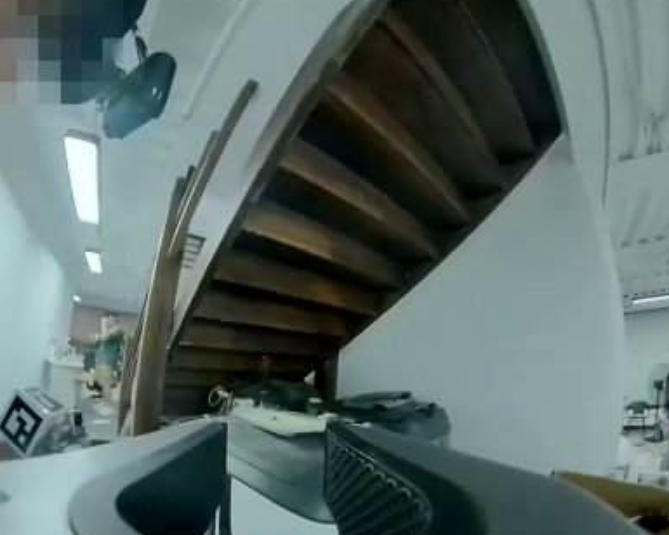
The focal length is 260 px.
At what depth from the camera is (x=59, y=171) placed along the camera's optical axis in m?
1.228

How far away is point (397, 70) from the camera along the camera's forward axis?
812mm

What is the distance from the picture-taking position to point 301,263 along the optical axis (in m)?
1.342

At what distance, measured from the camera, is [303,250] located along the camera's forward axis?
3.722 ft

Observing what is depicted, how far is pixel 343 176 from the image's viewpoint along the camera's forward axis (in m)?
1.048

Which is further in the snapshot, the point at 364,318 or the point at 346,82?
the point at 364,318

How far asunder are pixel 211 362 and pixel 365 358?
107.0 cm

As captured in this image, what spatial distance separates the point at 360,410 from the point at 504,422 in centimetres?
82.4

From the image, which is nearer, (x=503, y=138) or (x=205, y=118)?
(x=205, y=118)

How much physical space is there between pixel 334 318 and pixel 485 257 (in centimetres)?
101.8

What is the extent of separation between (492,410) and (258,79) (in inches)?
75.30

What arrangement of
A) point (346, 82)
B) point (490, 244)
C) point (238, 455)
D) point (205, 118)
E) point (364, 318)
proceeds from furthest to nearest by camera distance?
point (364, 318)
point (490, 244)
point (205, 118)
point (346, 82)
point (238, 455)

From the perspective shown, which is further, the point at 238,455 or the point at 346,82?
the point at 346,82

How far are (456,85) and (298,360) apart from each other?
6.361ft

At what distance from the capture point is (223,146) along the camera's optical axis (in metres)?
1.062

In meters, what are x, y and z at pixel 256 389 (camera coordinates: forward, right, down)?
(1.444, -0.462, 0.753)

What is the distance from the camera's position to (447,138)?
1103 millimetres

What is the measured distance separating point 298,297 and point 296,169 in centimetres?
68.8

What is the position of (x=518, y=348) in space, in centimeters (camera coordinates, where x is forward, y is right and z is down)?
(123.5, 97.1, 38.6)

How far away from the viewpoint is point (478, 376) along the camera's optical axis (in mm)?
1321

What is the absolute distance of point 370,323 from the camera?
6.009 ft

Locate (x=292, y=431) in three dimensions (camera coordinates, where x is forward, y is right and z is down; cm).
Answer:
(63.7, -10.2, 45.5)

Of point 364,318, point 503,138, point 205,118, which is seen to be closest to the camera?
point 205,118
